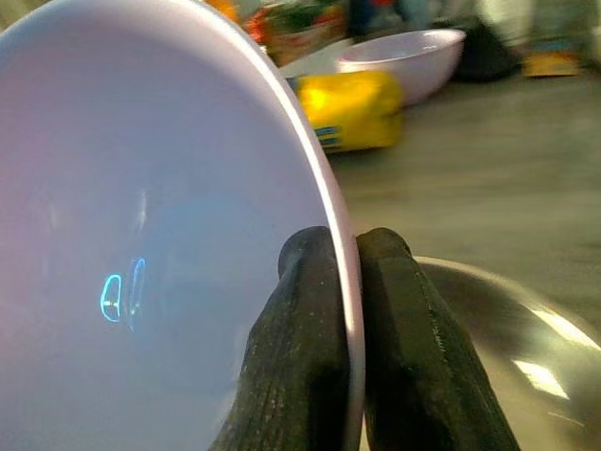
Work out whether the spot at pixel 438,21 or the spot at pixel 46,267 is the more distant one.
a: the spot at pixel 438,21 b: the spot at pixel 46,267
a
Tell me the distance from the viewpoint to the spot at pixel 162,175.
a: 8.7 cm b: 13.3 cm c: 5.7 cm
b
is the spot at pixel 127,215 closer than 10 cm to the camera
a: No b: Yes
a
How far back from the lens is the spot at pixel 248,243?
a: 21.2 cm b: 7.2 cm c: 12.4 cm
c
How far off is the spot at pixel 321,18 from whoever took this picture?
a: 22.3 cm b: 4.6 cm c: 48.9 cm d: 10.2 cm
c
